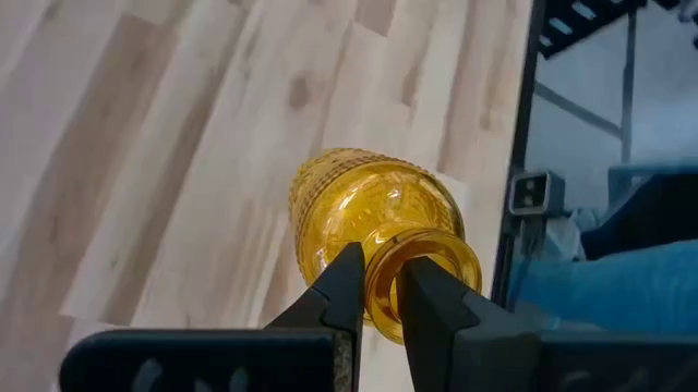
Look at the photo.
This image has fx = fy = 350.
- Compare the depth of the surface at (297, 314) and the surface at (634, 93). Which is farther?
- The surface at (634, 93)
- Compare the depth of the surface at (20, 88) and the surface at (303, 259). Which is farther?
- The surface at (20, 88)
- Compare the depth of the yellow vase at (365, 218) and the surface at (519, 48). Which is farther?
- The surface at (519, 48)
